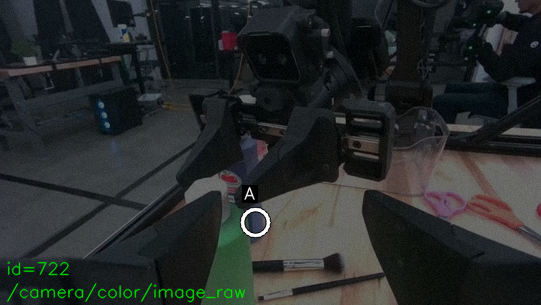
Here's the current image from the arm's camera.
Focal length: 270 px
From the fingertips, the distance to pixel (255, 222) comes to 0.250 metres.
